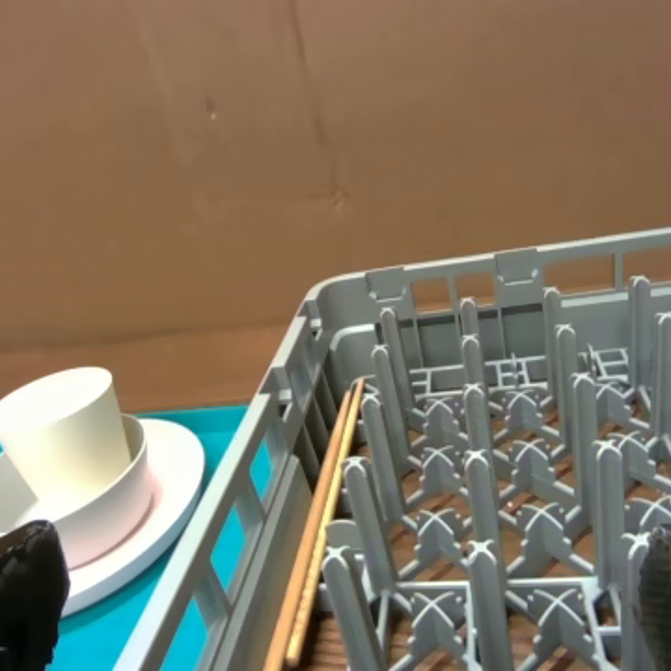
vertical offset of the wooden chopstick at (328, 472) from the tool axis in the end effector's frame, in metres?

down 0.158

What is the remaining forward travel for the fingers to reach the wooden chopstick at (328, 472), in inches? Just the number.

9.0

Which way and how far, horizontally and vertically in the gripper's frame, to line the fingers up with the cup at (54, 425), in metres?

left 0.175 and down 0.125

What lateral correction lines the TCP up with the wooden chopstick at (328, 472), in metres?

left 0.015

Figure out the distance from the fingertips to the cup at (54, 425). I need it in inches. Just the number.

12.3

